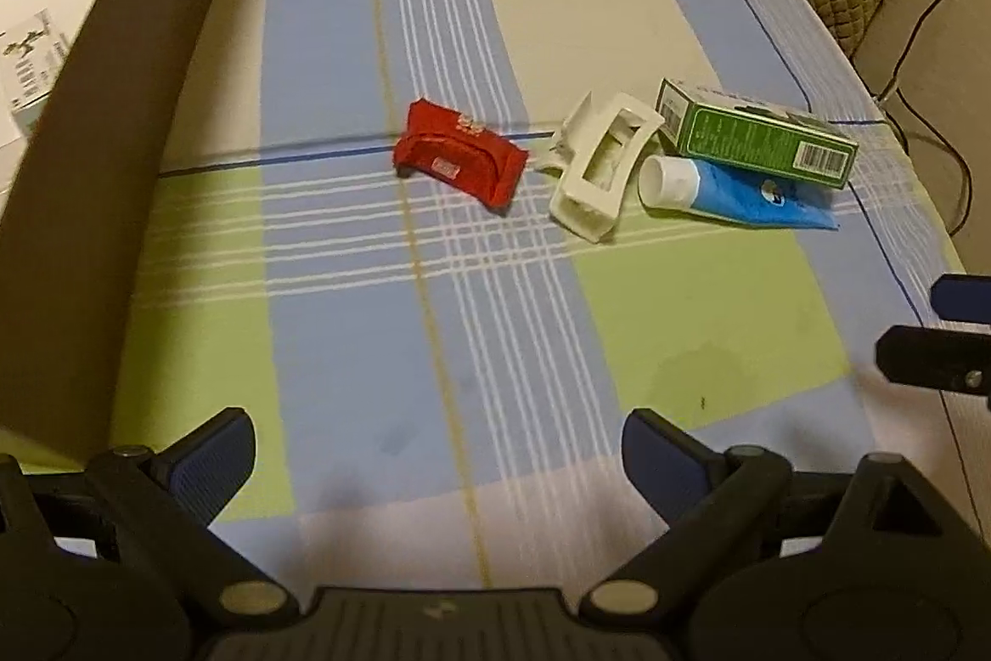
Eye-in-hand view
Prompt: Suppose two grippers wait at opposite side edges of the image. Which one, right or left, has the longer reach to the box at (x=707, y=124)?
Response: Left.

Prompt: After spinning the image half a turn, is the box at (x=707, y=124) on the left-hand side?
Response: Yes.

